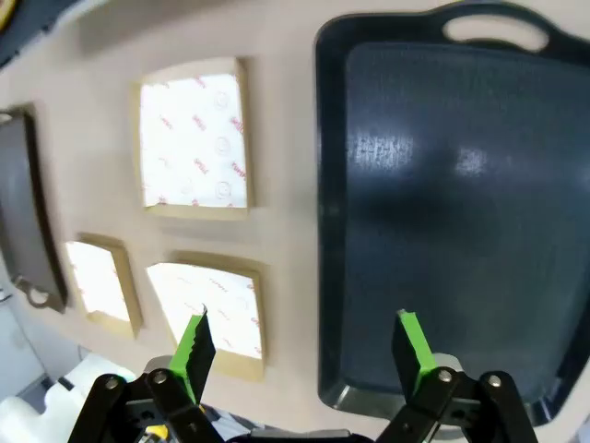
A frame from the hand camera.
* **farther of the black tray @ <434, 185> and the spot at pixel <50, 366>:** the spot at pixel <50, 366>
